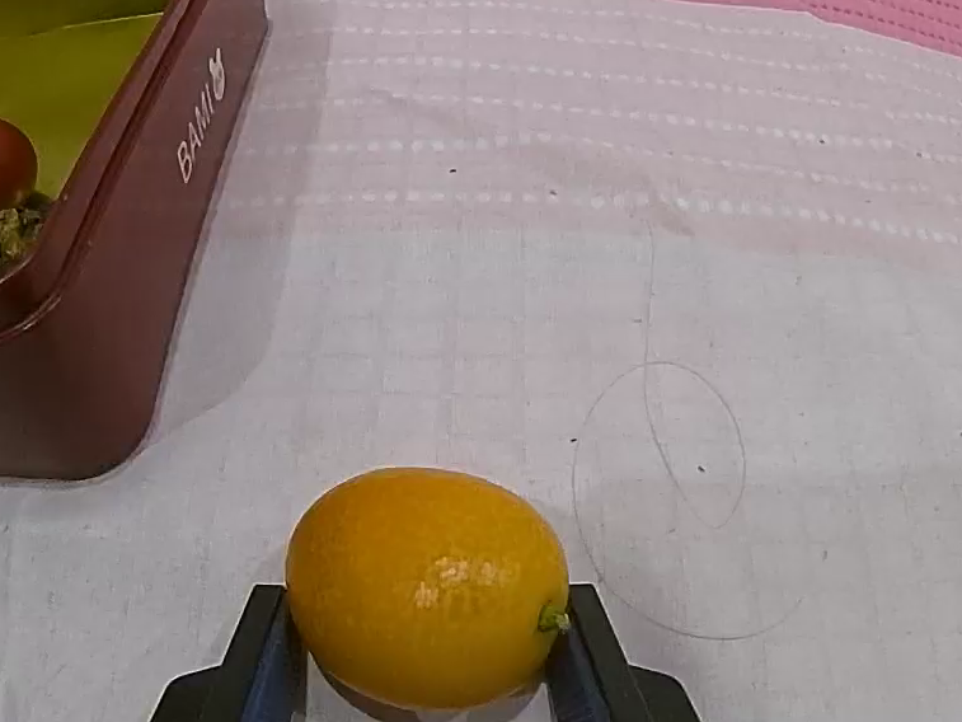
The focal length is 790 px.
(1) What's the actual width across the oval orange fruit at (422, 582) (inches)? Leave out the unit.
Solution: 1.5
